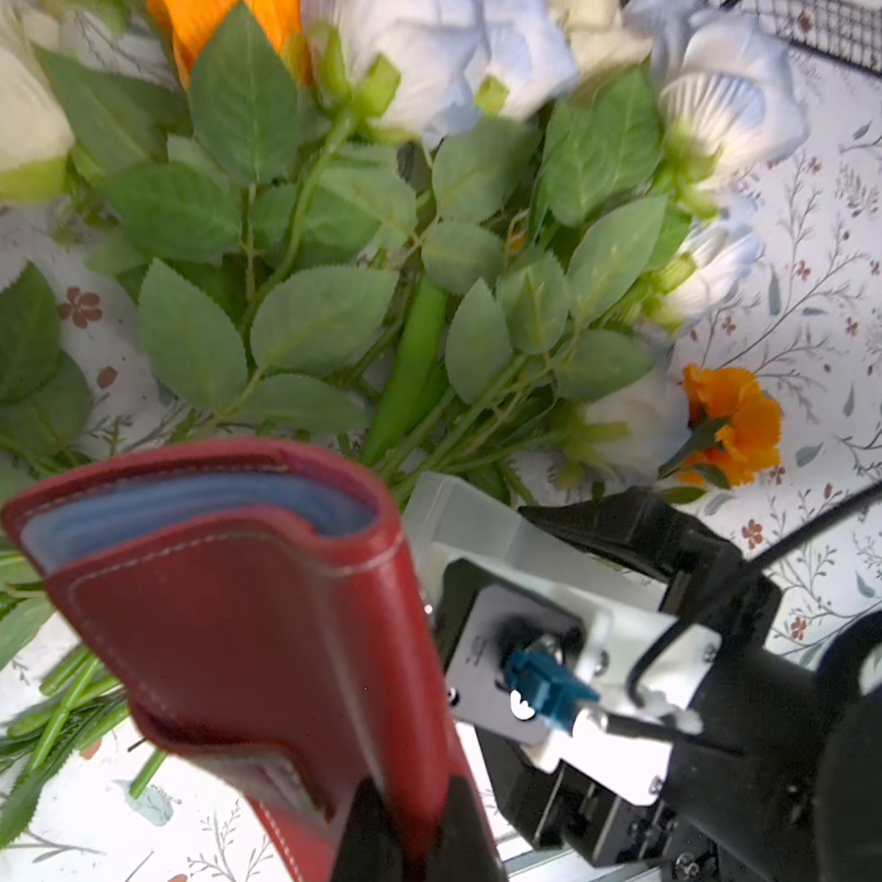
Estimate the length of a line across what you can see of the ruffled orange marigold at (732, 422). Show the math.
Physical size ≈ 6.5 cm
Edge pixels: (732, 368), (732, 484)
Size in the image = 484 − 368 = 116 px
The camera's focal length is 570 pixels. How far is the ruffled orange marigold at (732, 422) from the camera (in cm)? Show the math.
Depth = focal length × physical size ÷ size in the image = 570 × 6.5 ÷ 116 = 31.9 cm
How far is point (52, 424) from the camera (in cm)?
23.5
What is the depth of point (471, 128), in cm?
26.3
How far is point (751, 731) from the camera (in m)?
0.158
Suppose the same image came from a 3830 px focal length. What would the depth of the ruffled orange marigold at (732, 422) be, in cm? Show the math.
Depth = focal length × physical size ÷ size in the image = 3830 × 6.5 ÷ 116 = 214.6 cm
